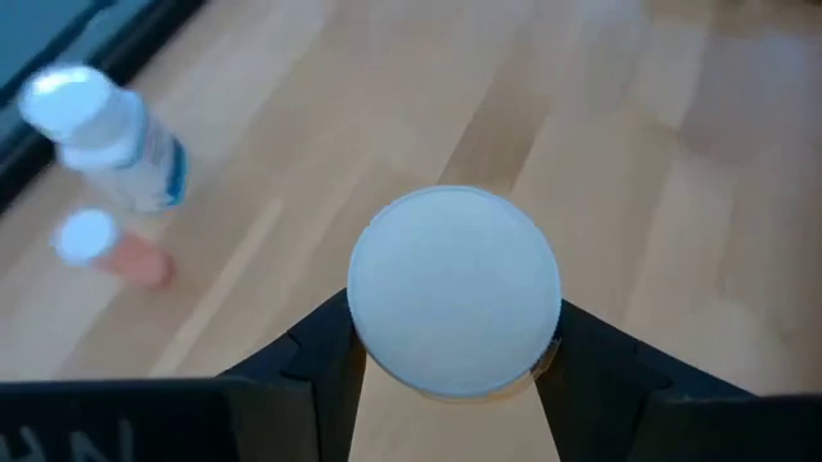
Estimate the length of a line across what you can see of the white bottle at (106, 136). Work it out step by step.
Real span ≈ 5.0 cm
Endpoints: (83, 172), (135, 92)
Span in the image = √((135 - 83)² + (172 - 92)²) = 95 px
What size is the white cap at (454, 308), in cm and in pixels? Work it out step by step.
Real span ≈ 4.4 cm
Endpoints: (454, 186), (454, 397)
Span in the image = 397 - 186 = 211 px
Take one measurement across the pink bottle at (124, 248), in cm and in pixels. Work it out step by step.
Real span ≈ 6.0 cm
Endpoints: (60, 229), (171, 263)
Span in the image = √((171 - 60)² + (263 - 229)²) = 116 px
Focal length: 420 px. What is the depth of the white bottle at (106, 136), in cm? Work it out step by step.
Depth = focal length · real span / span in the image = 420 · 5.0 / 95 = 22.1 cm
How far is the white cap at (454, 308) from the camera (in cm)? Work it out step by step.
Depth = focal length · real span / span in the image = 420 · 4.4 / 211 = 8.8 cm
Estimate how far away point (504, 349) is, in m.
0.083
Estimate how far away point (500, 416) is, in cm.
22.7
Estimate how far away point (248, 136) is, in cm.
29.2
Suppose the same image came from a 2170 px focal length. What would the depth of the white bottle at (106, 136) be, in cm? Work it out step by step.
Depth = focal length · real span / span in the image = 2170 · 5.0 / 95 = 114.2 cm
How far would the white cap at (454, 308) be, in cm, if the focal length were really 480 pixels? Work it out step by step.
Depth = focal length · real span / span in the image = 480 · 4.4 / 211 = 10.0 cm
